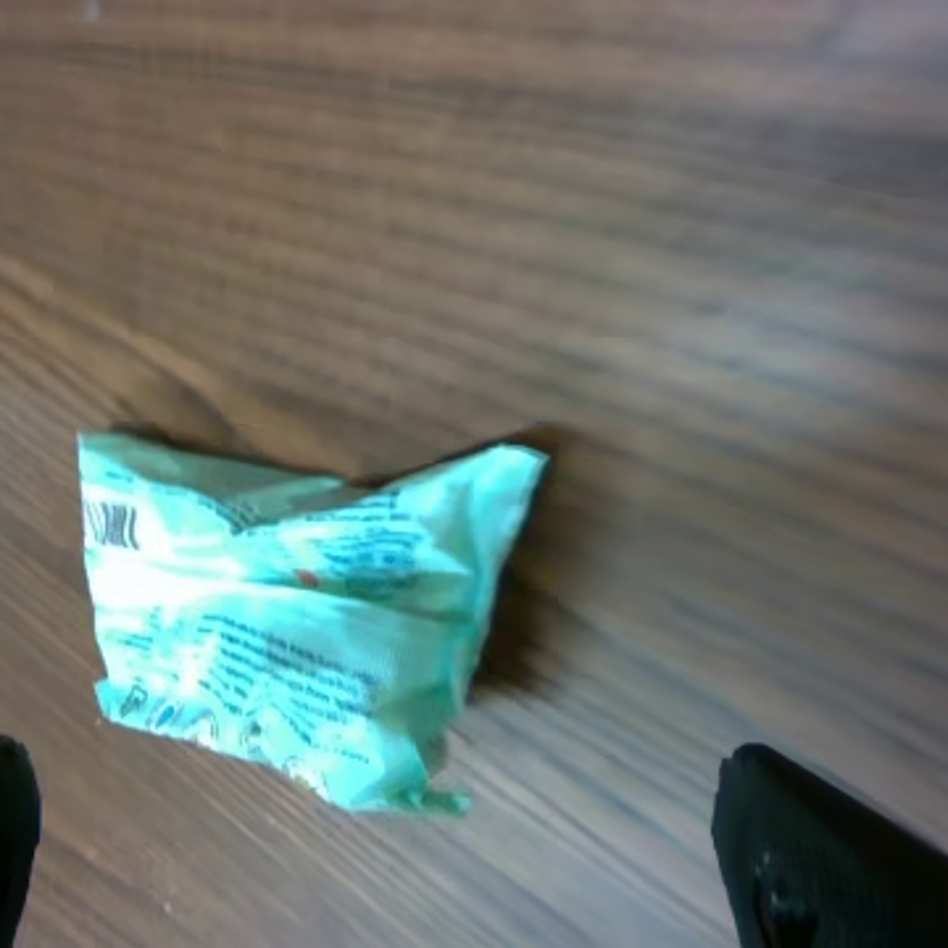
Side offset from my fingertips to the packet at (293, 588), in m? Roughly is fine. 0.02 m to the left
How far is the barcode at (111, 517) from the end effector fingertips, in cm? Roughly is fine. approximately 12 cm
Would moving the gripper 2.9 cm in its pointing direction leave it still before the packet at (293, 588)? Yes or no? yes
